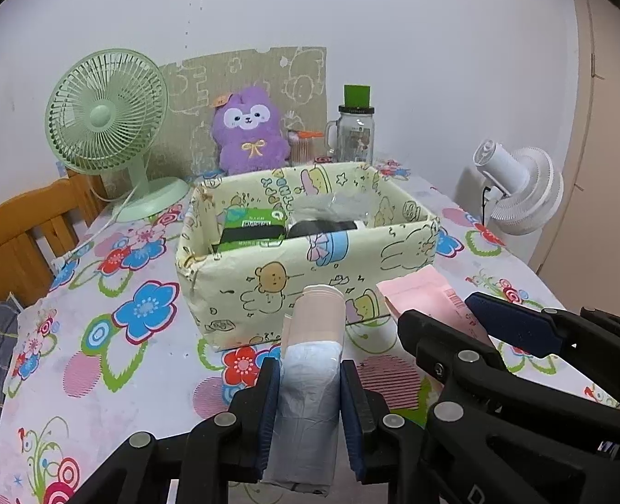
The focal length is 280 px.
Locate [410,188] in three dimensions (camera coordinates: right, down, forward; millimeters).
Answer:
(192, -127, 514)

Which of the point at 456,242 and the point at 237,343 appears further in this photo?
the point at 456,242

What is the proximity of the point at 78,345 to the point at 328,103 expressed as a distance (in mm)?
664

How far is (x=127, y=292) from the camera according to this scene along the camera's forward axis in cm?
29.2

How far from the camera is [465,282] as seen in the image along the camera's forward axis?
29.1 cm

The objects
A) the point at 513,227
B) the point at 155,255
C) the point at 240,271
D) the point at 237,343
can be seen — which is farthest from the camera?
the point at 513,227

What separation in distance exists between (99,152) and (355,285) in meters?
0.432

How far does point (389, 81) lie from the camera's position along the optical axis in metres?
0.600

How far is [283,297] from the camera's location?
0.641 ft

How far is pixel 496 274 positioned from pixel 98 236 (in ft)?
2.113

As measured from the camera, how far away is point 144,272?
1.062 feet

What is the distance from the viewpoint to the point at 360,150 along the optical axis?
54.5 centimetres

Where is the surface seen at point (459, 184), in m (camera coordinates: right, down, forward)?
(0.486, -0.236, 0.820)

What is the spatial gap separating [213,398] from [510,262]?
0.397m

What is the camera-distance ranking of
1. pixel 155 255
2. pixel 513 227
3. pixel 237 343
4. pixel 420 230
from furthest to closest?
1. pixel 513 227
2. pixel 155 255
3. pixel 237 343
4. pixel 420 230

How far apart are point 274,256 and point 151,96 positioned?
37.6cm

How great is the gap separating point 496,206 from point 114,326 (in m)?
0.900

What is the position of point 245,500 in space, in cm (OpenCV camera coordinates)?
(-4.1, 15.6, 12.4)

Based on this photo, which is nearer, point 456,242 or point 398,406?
point 398,406

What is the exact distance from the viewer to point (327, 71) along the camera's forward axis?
56.3 cm

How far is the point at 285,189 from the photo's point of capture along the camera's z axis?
0.311m

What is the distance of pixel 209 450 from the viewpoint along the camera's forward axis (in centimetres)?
5.5
